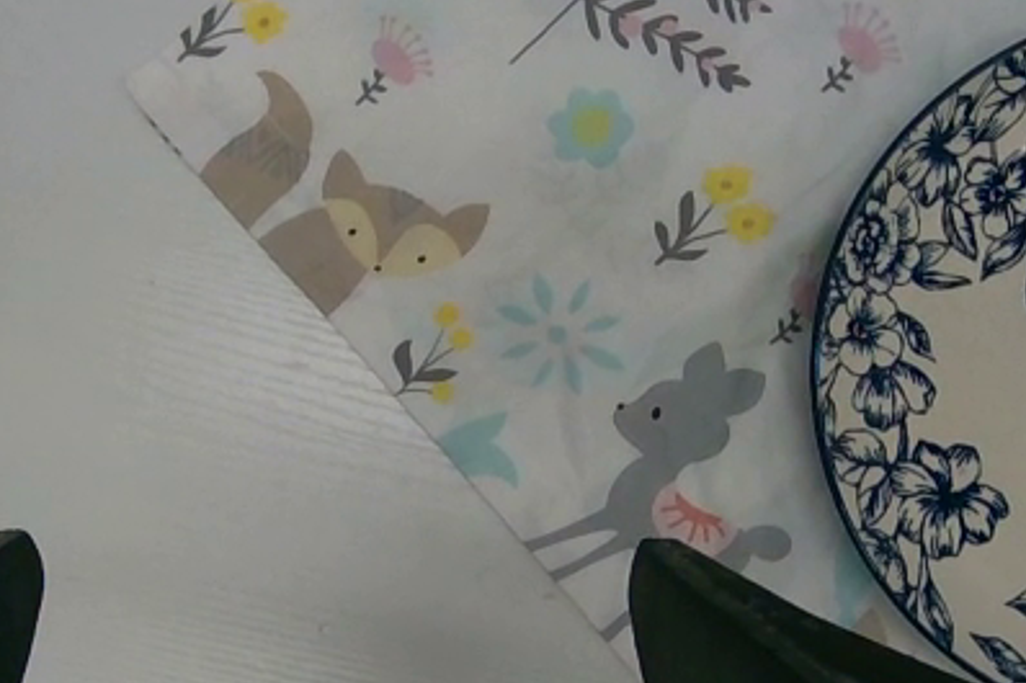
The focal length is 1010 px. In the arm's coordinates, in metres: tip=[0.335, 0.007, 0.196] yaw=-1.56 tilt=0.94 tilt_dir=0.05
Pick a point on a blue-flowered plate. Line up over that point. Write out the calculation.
Blue-flowered plate: at (1009, 354)
Spot straight below the gripper: (381, 525)
Offset right in the image ≈ 0.193 m
Offset up in the image ≈ 0.054 m
Image right, in the arm's axes = (cos(yaw), sin(yaw)) = (cos(-1.56), sin(-1.56)) = (0.011, -1.000)
Image up, in the arm's axes = (-sin(yaw), cos(yaw)) = (1.000, 0.011)
Move = offset right * image right + offset up * image up = 0.193 * (0.011, -1.000) + 0.054 * (1.000, 0.011) = (0.056, -0.192) m
New position = tip + move = (0.335, 0.007) + (0.056, -0.192) = (0.391, -0.185) m
Length of the move = sqrt(0.056^2 + (-0.192)^2) = 0.200 m
Lined up already (within 0.02 m)? 0.200 >= 0.02, so no
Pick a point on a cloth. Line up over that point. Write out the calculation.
Cloth: at (550, 104)
Spot straight below the gripper: (381, 525)
Offset right in the image ≈ 0.053 m
Offset up in the image ≈ 0.136 m
Image right, in the arm's axes = (cos(yaw), sin(yaw)) = (cos(-1.56), sin(-1.56)) = (0.011, -1.000)
Image up, in the arm's axes = (-sin(yaw), cos(yaw)) = (1.000, 0.011)
Move = offset right * image right + offset up * image up = 0.053 * (0.011, -1.000) + 0.136 * (1.000, 0.011) = (0.137, -0.052) m
New position = tip + move = (0.335, 0.007) + (0.137, -0.052) = (0.472, -0.045) m
Length of the move = sqrt(0.137^2 + (-0.052)^2) = 0.147 m
Lined up already (within 0.02 m)? 0.147 >= 0.02, so no
